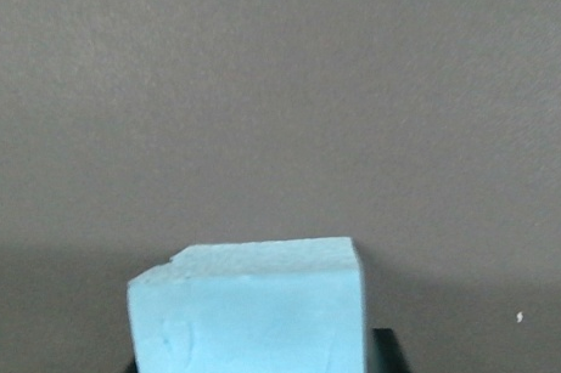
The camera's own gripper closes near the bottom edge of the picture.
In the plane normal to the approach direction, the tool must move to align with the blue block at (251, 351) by 0.003 meters left and 0.025 meters up.
